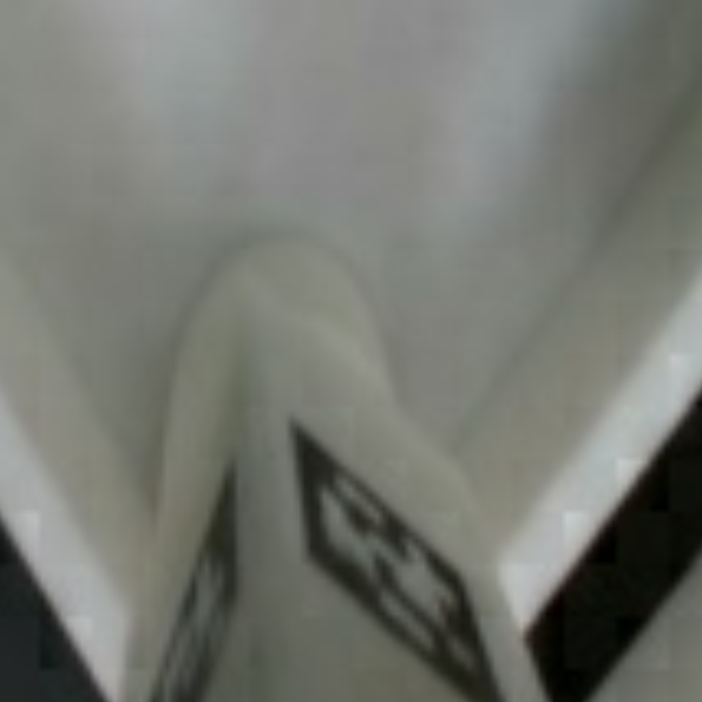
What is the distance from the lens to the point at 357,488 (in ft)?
0.333

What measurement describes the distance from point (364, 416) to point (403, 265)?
3.7 cm

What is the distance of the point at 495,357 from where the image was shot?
0.157 m

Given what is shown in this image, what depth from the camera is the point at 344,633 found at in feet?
0.251

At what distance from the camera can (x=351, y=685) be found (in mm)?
71

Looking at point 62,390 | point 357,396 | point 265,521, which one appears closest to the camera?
point 265,521

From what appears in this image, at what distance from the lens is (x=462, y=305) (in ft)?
0.508

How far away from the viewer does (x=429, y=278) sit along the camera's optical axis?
154 millimetres

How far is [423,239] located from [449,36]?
0.017 metres

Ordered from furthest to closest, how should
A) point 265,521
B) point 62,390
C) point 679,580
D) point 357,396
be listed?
1. point 679,580
2. point 62,390
3. point 357,396
4. point 265,521

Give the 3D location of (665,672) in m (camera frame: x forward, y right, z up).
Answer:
(0.162, 0.048, -0.028)

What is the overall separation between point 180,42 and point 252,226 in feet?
0.059

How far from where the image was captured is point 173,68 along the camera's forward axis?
0.475ft

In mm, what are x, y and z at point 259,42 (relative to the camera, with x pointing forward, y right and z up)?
(146, -13, 24)

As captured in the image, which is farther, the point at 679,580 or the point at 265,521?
the point at 679,580

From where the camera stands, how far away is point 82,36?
14.2 cm

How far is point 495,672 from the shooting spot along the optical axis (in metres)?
0.093

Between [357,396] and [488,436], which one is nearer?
[357,396]

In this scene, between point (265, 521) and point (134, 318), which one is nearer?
point (265, 521)

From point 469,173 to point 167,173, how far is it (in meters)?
0.044

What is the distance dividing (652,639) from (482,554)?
0.208ft

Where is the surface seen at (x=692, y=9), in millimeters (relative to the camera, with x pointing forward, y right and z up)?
(152, 48, 27)

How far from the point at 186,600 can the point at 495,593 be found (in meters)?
0.032
